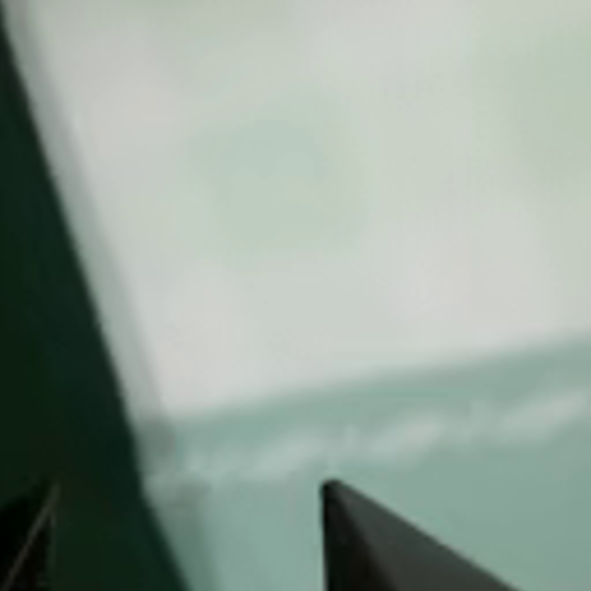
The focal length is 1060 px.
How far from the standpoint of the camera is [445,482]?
0.298m

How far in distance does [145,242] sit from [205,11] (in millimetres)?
67

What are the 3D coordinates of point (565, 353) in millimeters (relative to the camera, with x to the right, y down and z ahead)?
(69, 15, 281)

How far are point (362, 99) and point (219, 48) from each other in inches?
1.66

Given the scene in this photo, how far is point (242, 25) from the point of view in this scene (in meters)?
0.286

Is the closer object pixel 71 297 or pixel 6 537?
pixel 6 537

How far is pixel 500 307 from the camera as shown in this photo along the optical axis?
283 millimetres

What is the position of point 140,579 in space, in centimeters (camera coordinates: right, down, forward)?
(-4.9, 9.0, 33.0)

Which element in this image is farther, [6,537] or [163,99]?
[163,99]

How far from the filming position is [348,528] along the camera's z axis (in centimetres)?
17.7

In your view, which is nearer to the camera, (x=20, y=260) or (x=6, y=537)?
(x=6, y=537)

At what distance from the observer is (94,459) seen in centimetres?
32.4

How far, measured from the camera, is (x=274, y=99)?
28.8 cm

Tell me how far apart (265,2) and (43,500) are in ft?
0.521

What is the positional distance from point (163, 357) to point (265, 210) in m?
0.055

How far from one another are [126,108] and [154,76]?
1.2 cm

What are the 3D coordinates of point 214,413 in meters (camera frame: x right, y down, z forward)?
(-0.024, 0.035, 0.313)

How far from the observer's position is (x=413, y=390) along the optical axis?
0.295 m

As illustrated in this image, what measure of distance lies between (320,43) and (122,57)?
5.7 centimetres

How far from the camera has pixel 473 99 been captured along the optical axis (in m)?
0.274

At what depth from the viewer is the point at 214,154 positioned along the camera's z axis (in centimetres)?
29.5
